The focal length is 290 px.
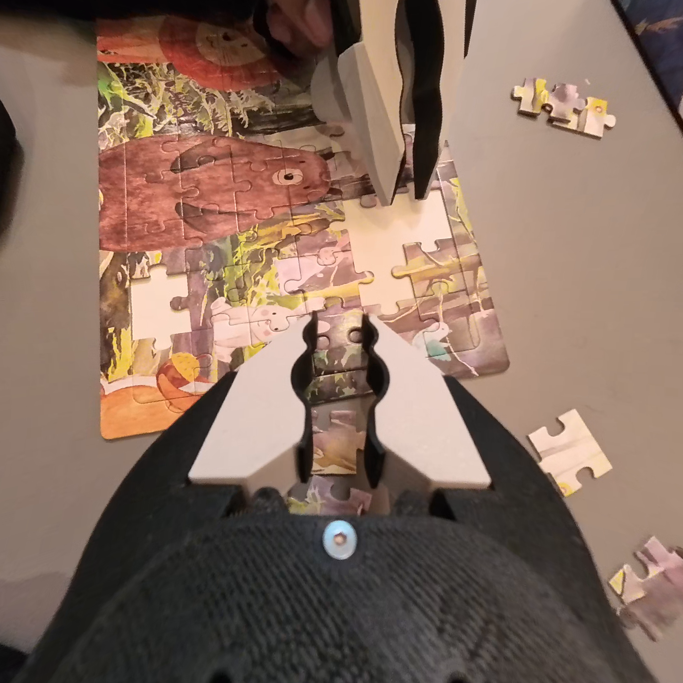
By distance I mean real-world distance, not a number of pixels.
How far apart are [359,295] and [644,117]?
0.789 feet

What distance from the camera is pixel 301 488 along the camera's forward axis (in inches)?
5.61

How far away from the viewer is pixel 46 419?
0.472 ft

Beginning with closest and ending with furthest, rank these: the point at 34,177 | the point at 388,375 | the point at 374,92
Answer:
the point at 388,375 < the point at 374,92 < the point at 34,177

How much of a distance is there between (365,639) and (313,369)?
119mm

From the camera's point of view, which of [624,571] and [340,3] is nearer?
[340,3]

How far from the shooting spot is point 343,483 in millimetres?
144

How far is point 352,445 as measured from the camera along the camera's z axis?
147mm

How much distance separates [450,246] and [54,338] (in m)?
0.226

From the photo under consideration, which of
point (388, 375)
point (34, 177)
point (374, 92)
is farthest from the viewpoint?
point (34, 177)

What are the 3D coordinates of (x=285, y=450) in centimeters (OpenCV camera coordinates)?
(-1.3, 2.6, 6.9)

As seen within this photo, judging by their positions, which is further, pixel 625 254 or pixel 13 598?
pixel 625 254

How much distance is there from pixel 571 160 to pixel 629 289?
0.093m

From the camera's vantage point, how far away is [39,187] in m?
0.169

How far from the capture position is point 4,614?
0.127m

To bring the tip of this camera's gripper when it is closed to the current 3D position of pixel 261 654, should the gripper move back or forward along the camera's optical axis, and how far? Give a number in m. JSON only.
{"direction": "back", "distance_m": 0.114}

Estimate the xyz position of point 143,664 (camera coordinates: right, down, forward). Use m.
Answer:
(-0.026, 0.042, 0.038)

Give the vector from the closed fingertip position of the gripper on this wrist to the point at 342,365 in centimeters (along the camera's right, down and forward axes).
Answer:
(0.0, 2.7, 0.3)

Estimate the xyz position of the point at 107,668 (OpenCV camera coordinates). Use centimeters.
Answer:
(-3.0, 4.3, 3.7)

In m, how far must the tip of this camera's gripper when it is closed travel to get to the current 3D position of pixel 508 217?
0.125

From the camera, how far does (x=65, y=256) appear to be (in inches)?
6.34

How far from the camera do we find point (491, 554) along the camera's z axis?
0.048 meters

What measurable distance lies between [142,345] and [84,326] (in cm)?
3.3

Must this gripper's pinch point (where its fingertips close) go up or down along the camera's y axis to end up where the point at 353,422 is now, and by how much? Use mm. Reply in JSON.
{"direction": "down", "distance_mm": 57}

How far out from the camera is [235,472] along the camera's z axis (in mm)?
64

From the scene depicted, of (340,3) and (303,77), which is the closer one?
(340,3)

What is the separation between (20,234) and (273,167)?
0.148 m
